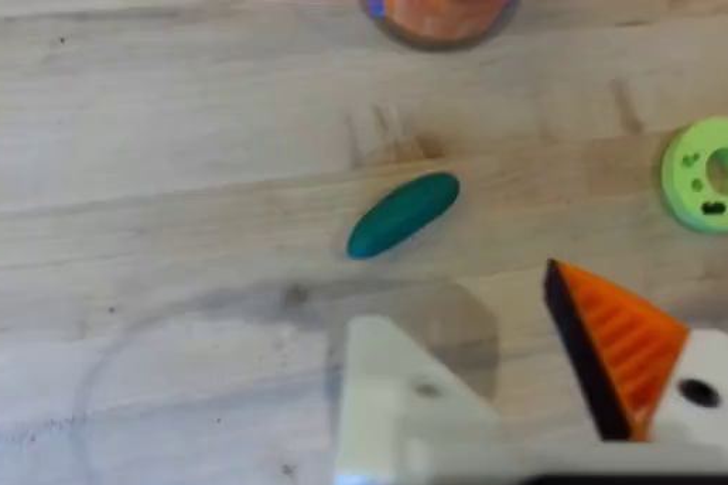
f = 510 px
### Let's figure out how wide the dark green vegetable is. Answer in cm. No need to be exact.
My estimate is 3cm.

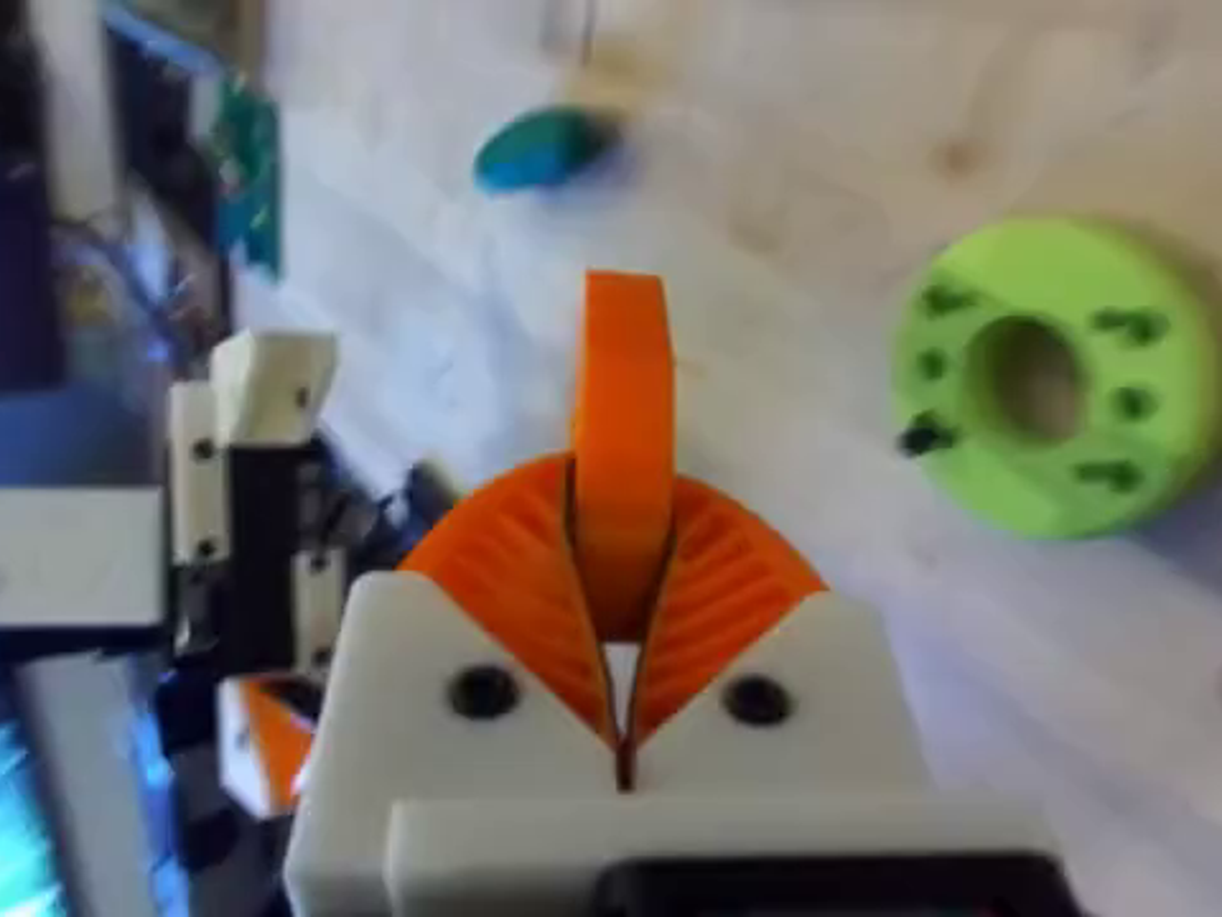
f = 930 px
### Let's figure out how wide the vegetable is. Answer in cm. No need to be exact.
My estimate is 3cm.

